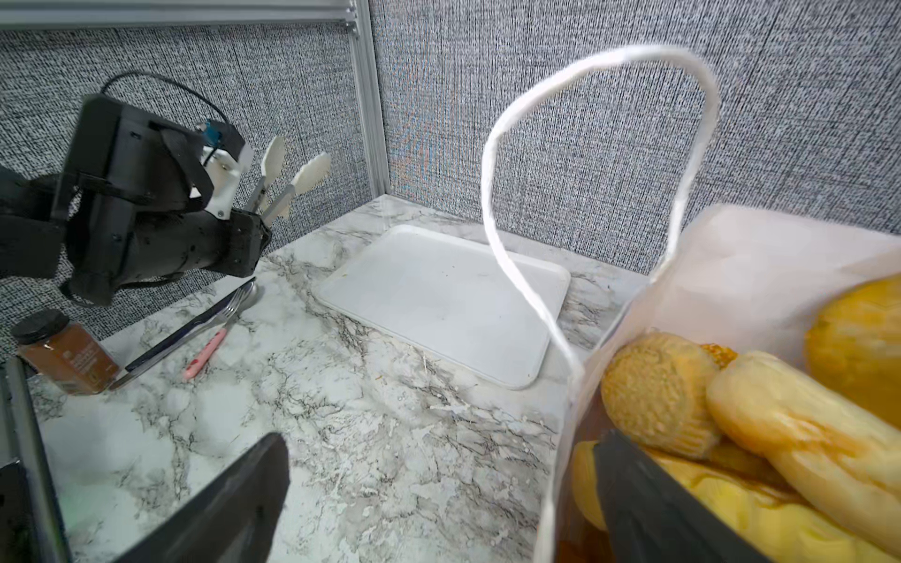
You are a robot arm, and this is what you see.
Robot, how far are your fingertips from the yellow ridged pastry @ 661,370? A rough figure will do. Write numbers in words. six inches
